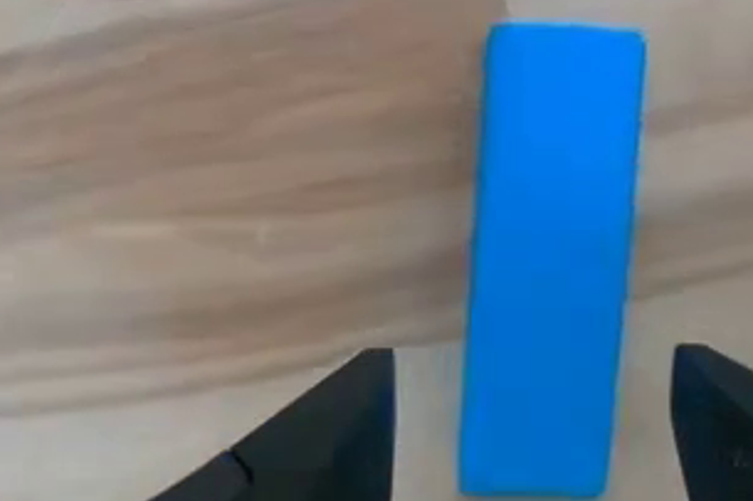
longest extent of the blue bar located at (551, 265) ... 0.08 m
